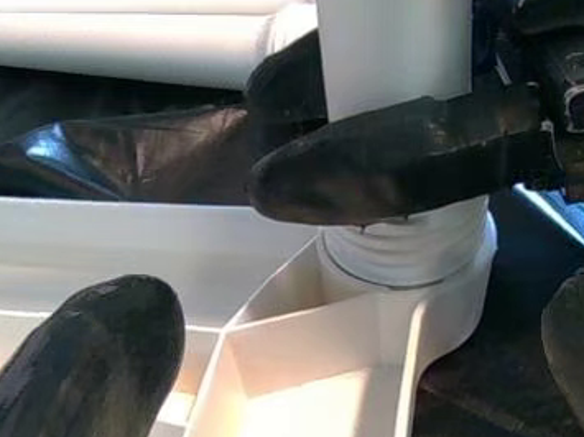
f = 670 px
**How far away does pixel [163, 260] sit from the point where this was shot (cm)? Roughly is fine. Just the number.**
22

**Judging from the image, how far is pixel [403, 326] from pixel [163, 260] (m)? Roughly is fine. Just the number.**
0.09

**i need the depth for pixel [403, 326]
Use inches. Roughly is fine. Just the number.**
7

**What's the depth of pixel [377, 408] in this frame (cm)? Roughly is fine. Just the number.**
17

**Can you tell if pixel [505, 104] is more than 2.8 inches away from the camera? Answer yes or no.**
yes

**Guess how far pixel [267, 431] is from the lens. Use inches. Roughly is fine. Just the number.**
7

